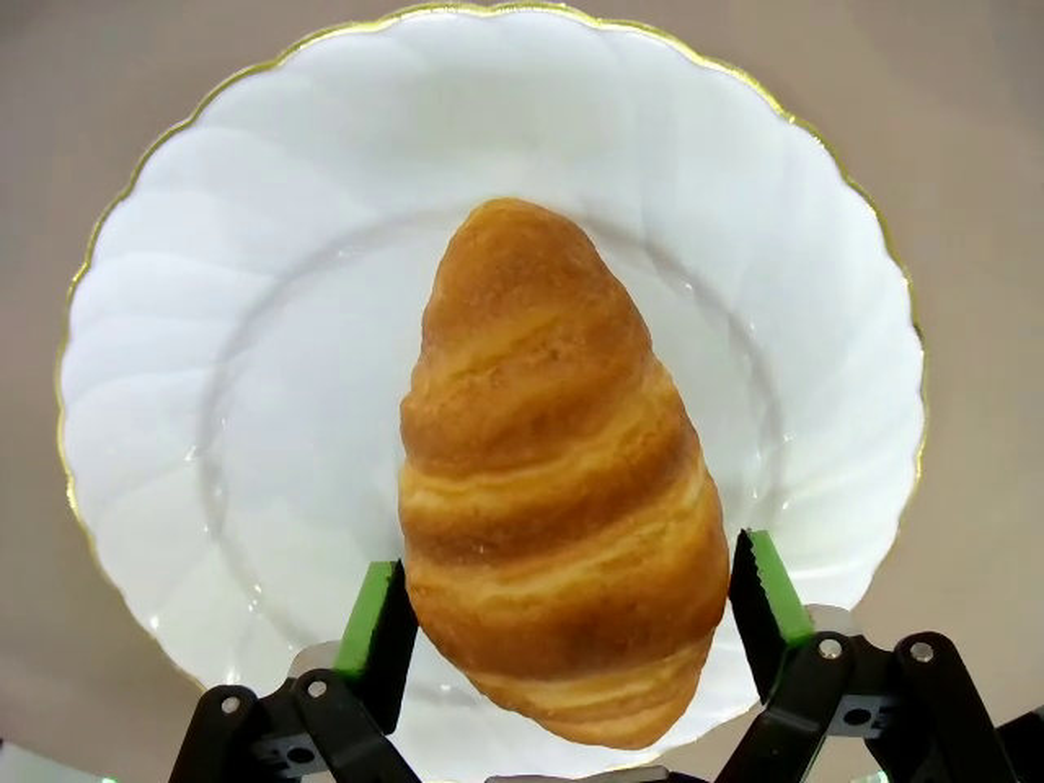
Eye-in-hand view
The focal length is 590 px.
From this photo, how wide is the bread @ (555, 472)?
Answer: About 2.4 in, judging by the image.
